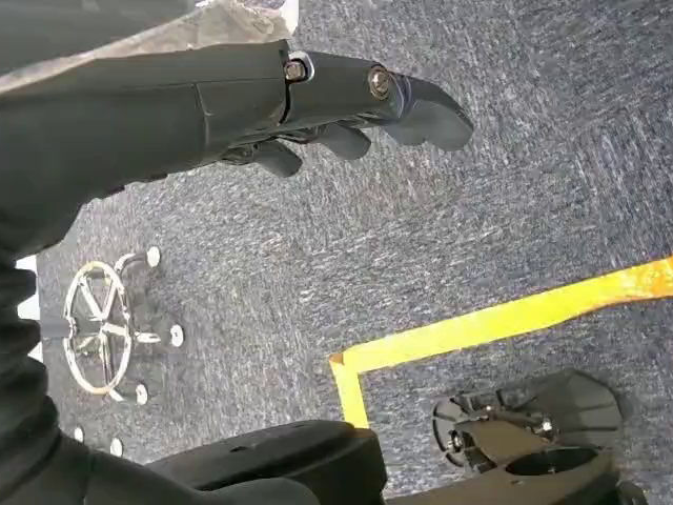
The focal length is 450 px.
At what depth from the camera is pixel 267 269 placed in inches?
33.25

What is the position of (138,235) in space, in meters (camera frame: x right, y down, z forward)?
(-0.482, -0.042, 1.103)

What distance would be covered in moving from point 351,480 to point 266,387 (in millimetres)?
712

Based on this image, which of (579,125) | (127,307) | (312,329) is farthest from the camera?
(127,307)

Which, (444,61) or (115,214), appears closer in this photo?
(444,61)

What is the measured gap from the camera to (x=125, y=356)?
105.6cm

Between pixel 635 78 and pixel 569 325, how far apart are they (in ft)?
1.003

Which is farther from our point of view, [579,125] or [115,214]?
[115,214]

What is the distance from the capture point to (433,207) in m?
0.662

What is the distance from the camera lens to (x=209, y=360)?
3.012 ft

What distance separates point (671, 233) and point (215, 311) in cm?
76.7

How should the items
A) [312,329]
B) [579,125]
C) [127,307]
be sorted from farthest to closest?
[127,307] → [312,329] → [579,125]

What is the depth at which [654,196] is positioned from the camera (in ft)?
1.654

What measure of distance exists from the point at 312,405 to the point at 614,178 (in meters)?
0.560

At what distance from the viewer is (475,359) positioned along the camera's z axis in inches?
23.95

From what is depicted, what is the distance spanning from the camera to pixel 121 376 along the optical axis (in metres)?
1.053

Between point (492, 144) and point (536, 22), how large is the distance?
17.0 centimetres

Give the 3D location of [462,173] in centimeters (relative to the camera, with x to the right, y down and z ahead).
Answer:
(17.9, -11.3, 64.0)

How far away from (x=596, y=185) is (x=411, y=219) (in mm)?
250

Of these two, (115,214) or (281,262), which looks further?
(115,214)

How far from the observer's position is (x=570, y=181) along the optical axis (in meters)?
0.556

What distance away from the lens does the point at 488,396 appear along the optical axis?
58.8 centimetres

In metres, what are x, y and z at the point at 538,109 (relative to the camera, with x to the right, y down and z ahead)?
(0.266, -0.188, 0.586)
